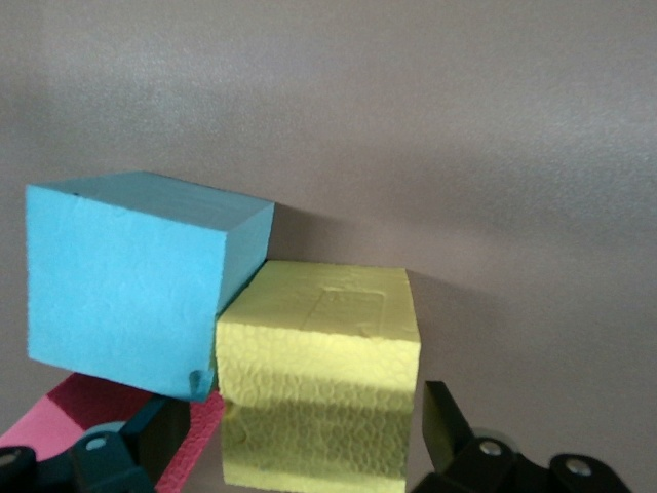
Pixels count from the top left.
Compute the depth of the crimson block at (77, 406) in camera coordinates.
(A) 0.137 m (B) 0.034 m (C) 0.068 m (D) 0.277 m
A
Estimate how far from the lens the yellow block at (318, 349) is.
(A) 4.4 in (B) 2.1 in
A
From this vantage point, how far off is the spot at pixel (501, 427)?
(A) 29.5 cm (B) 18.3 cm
B
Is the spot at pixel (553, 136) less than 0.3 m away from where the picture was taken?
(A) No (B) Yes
B
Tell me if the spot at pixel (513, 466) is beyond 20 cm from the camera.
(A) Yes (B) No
B
